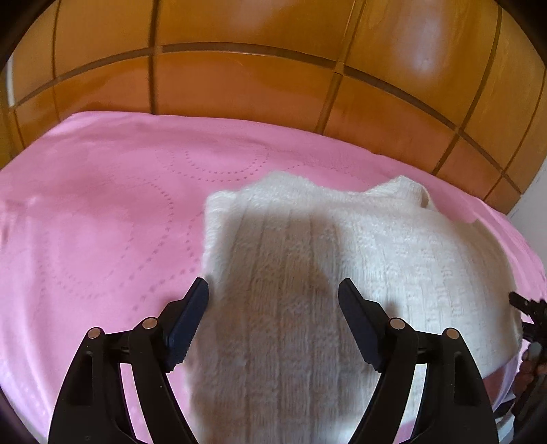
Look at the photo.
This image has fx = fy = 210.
Guess how far the pink cover near <103, 239> is from the lens. Tell me briefly. Looks like 16.4 centimetres.
At what distance from the camera does the spot at <156, 106> appear? Tell me briefly. About 35.5 centimetres from the camera.
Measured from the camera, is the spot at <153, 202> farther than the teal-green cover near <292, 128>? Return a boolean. No teal-green cover in view, so I can't say.
